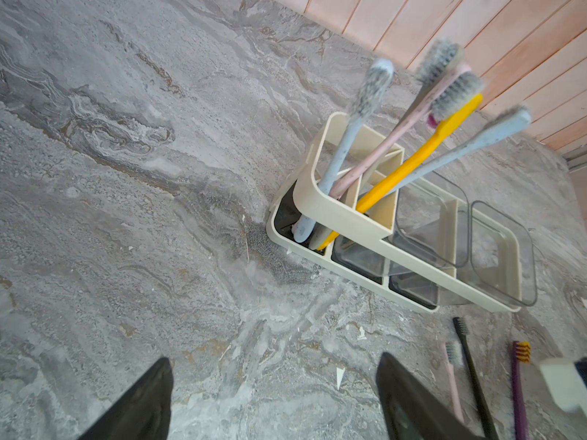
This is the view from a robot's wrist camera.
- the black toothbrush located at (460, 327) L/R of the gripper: right
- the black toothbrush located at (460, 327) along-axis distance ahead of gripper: 16.1 cm
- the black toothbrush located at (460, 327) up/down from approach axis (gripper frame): down by 16.1 cm
